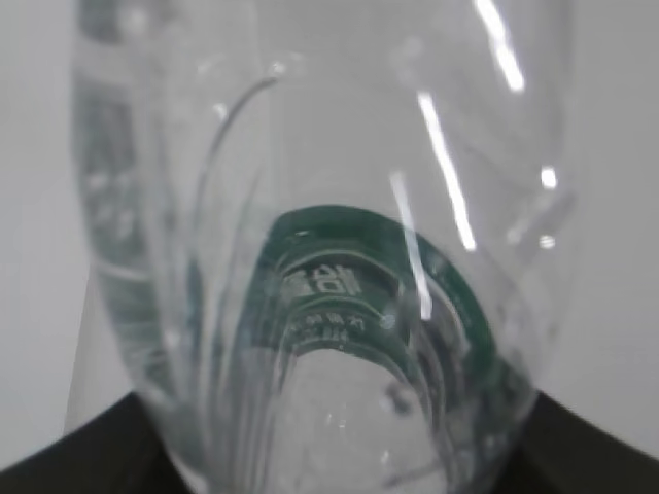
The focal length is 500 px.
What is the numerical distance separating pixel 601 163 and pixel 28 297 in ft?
1.485

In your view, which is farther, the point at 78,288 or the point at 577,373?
the point at 78,288

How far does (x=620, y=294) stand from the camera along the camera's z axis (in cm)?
38.2

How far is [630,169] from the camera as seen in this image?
384 millimetres

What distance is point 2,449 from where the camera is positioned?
1.200 feet

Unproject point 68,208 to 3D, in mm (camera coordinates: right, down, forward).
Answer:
(-233, -18, 450)

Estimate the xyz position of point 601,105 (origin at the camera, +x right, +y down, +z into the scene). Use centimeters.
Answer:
(20.5, -9.4, 38.8)

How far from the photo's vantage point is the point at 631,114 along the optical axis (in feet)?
1.260

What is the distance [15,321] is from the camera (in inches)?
14.96

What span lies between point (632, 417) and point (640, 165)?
0.619ft

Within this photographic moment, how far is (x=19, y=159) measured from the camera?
38.2cm

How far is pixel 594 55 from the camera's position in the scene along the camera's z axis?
39.2 cm

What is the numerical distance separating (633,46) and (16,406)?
537 millimetres

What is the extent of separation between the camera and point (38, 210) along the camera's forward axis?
0.407 metres

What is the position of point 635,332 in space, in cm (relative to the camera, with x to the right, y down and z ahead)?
(22.7, 7.8, 38.1)

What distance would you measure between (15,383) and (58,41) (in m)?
0.279

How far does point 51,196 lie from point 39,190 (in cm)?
1.8

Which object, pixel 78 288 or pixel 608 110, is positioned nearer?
pixel 608 110

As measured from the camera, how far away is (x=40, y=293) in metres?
0.410

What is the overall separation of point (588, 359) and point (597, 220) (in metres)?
0.105
